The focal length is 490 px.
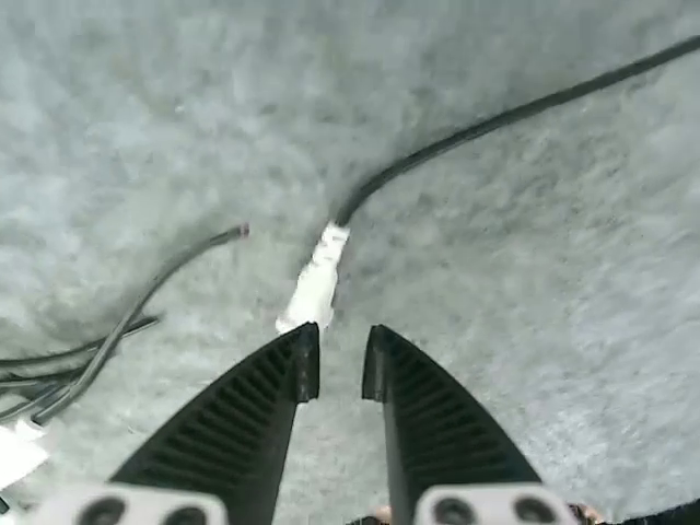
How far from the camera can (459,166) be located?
0.506 feet

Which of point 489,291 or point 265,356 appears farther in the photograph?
point 489,291

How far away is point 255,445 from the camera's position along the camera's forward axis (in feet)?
0.292

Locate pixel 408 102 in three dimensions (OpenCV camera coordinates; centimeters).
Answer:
(1.4, -4.7, 14.3)

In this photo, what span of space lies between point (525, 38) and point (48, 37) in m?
0.129

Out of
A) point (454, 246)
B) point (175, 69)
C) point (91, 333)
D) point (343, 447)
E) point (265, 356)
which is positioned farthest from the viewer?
point (343, 447)

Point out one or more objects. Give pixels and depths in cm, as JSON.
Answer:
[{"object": "stray white plug", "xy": [315, 283], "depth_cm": 17.3}]

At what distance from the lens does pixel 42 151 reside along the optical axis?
0.495ft

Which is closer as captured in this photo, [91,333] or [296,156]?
[296,156]

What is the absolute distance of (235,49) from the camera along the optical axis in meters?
0.135

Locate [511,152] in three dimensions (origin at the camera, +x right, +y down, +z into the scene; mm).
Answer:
(46, -34, 152)

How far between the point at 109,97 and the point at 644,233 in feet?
0.571

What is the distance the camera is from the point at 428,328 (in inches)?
7.52

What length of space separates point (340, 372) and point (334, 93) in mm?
113

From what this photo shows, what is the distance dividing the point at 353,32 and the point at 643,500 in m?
0.267

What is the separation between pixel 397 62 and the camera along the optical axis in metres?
0.137

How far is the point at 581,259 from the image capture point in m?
0.173

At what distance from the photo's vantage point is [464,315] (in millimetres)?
187
